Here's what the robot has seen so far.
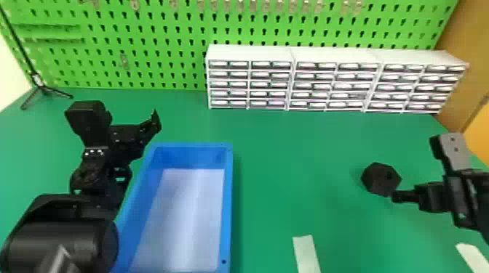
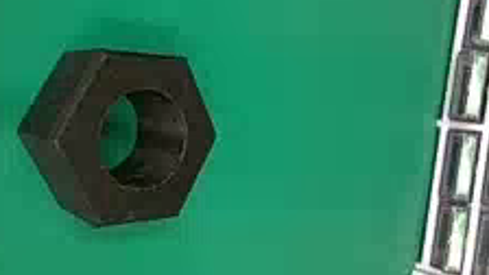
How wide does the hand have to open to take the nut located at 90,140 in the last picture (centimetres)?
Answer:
roughly 9.9 centimeters
